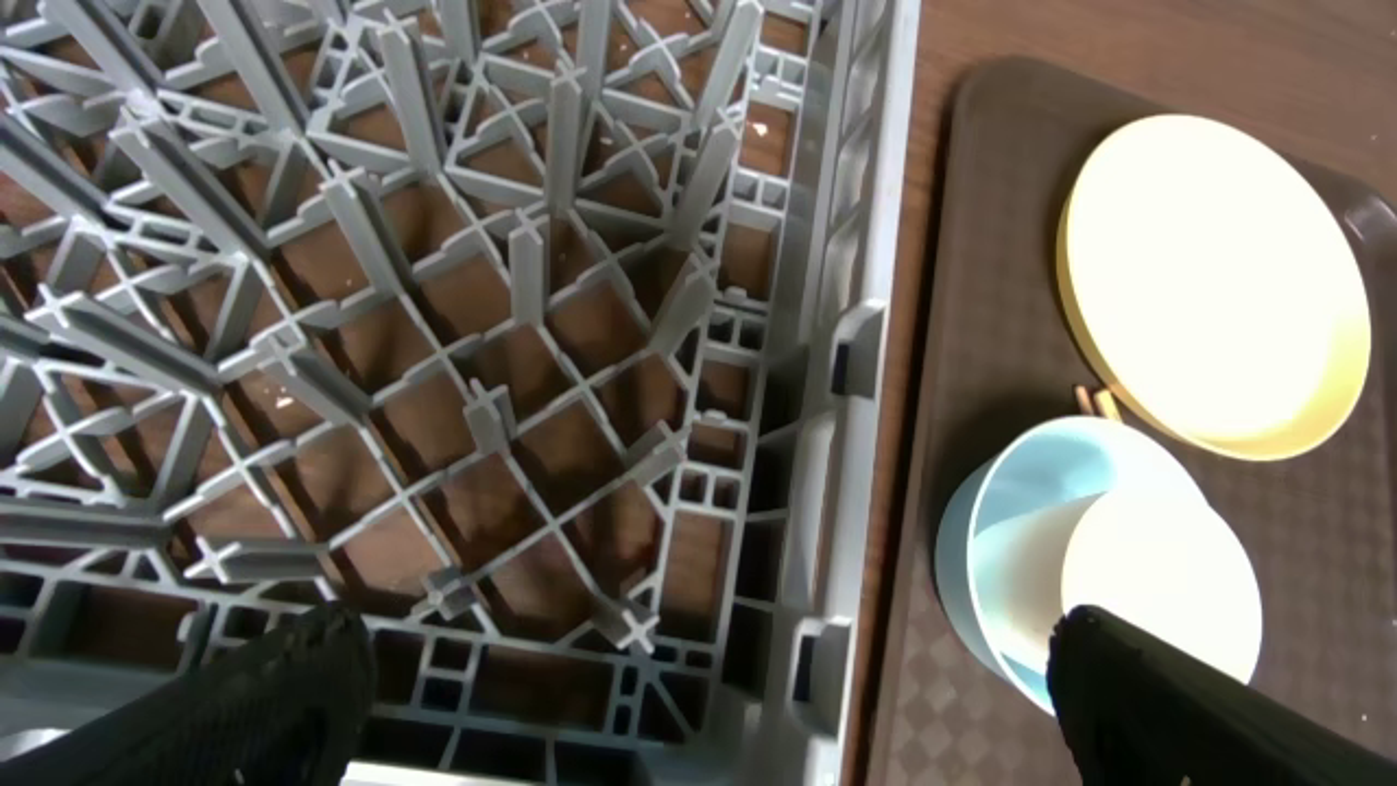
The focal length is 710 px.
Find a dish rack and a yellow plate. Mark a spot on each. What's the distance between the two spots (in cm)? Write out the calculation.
Dish rack: at (302, 132), depth ≈ 27.7 cm
Yellow plate: at (1210, 282), depth ≈ 37.6 cm
Difference in the image plane ≈ 43.2 cm
Depth difference = 37.6 − 27.7 = 9.9 cm
Straight-line distance = √(difference in the image plane² + depth difference²) = √(43.2² + 9.9²) = 44.3 cm
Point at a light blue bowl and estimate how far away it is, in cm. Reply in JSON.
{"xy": [1079, 457], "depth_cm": 30.3}
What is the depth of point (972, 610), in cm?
26.7
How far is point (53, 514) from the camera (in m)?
0.223
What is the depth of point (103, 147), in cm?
27.0
